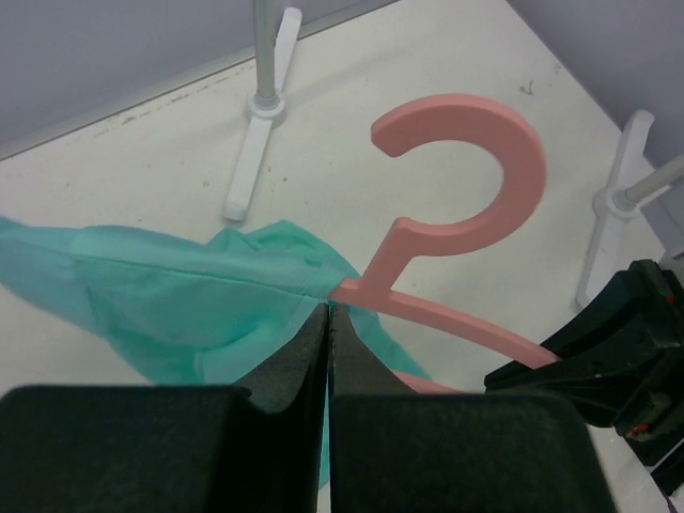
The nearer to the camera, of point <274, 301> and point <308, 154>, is point <274, 301>.
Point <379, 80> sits 670 mm from the camera.
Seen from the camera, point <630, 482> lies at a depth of 515 mm.
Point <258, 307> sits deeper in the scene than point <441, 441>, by 216 mm.
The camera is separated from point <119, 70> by 587 mm.
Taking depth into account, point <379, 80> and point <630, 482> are 661 mm apart.
